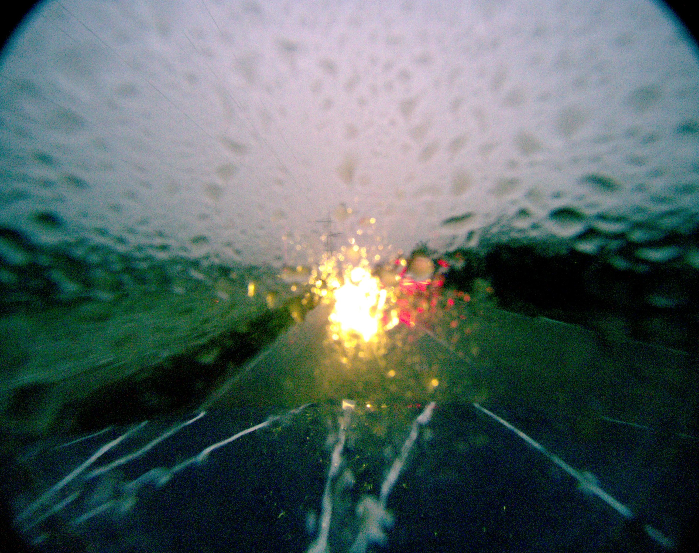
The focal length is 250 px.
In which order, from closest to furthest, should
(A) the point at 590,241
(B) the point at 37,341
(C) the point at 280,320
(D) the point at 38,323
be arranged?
(C) the point at 280,320
(A) the point at 590,241
(B) the point at 37,341
(D) the point at 38,323

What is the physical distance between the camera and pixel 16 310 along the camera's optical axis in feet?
117

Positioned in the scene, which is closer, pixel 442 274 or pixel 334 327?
pixel 334 327

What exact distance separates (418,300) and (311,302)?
23.3 feet

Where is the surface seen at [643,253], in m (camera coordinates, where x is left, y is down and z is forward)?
(-11.15, -0.96, 9.37)

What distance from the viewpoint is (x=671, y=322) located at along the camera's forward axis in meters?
9.94

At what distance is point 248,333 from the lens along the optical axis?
23.8 ft

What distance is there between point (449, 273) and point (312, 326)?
75.8 feet

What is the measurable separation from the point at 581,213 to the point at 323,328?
518 inches

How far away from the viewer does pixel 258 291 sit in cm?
7340

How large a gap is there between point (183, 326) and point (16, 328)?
16.3m

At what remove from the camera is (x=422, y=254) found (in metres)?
41.3

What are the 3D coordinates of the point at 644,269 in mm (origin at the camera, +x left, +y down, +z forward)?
(-12965, -420, 10828)

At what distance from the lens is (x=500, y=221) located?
26.7 meters

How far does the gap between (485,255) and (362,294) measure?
12.7 m

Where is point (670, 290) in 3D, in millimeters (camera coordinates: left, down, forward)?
(-13467, 474, 10334)

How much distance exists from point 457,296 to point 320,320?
11.7 metres

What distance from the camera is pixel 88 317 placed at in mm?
29997

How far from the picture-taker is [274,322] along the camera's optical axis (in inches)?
357

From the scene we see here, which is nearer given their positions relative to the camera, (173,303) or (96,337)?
(96,337)

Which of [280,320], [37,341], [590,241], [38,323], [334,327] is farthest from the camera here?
[38,323]

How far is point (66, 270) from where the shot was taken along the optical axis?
47.4m

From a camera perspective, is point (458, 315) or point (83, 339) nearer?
point (458, 315)
